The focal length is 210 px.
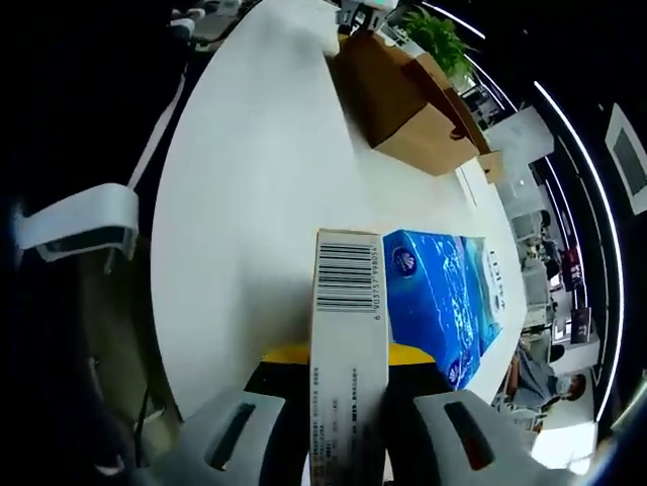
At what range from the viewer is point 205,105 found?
13.1cm

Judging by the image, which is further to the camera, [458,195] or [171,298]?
[458,195]

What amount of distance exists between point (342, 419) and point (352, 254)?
6.3cm

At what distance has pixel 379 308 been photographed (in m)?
0.07

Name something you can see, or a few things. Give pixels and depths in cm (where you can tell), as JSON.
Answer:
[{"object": "green plant", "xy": [440, 42]}, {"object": "blue soft tissue pack", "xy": [445, 294], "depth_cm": 13.2}, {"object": "white table", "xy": [253, 183], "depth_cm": 14.1}, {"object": "shoe box", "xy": [405, 101], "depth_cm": 18.9}, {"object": "barcode", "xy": [347, 304], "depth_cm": 7.4}]

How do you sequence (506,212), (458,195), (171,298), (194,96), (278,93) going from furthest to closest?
1. (506,212)
2. (458,195)
3. (278,93)
4. (194,96)
5. (171,298)

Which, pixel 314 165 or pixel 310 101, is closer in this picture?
pixel 314 165

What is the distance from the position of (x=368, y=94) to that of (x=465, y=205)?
0.29 m

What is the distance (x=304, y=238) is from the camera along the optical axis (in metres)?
0.15

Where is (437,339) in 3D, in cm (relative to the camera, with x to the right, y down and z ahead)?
(6.3, 5.8, 11.6)

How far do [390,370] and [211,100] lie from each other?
0.24 m

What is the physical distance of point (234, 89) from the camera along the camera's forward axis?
15.2 centimetres

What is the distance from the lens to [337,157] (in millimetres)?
197

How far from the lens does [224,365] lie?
0.318ft

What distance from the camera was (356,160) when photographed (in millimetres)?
212

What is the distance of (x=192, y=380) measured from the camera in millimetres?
83

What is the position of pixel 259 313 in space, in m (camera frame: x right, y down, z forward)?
(-0.047, 0.040, 0.119)

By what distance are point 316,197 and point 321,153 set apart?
0.171ft
